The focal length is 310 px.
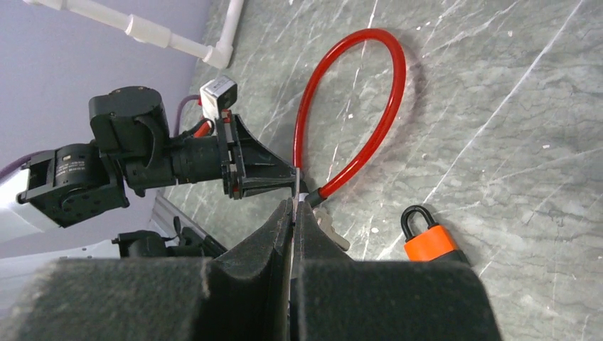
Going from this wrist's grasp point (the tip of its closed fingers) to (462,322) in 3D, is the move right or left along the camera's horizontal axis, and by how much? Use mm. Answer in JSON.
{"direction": "right", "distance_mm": 21}

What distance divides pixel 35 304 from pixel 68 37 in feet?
2.517

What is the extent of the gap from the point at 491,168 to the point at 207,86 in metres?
0.339

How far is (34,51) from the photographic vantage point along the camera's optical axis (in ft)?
1.869

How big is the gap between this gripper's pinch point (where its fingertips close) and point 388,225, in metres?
0.205

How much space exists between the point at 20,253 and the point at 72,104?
32.0 centimetres

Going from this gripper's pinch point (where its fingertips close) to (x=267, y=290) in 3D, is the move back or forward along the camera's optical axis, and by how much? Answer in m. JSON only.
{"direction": "back", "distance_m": 0.097}

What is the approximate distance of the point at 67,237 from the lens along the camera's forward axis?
0.669 m

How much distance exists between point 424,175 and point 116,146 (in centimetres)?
31.5

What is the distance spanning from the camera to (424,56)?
0.328 metres

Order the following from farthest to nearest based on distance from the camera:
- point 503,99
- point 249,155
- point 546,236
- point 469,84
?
point 249,155
point 469,84
point 503,99
point 546,236

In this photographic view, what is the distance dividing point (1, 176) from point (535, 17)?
539mm

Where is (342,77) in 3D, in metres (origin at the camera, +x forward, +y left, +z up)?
(0.406, -0.046, 0.121)

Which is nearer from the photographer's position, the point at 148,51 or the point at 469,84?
the point at 469,84

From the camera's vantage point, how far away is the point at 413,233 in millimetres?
307

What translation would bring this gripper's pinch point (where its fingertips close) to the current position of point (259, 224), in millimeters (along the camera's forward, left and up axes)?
(332, 69, -67)

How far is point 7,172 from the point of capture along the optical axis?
0.328m

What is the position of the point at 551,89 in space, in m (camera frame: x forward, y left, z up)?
(0.246, -0.197, 0.064)

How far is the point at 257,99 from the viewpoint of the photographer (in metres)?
0.534

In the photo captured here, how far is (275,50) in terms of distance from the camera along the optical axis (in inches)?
20.46

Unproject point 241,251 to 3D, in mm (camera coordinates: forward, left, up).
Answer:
(84, 18, -22)

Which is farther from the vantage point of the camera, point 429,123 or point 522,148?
point 429,123

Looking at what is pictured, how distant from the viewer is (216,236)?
561mm

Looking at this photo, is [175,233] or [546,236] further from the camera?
[175,233]

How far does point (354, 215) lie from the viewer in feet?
1.180

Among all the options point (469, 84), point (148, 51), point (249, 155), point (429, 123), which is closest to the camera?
point (469, 84)
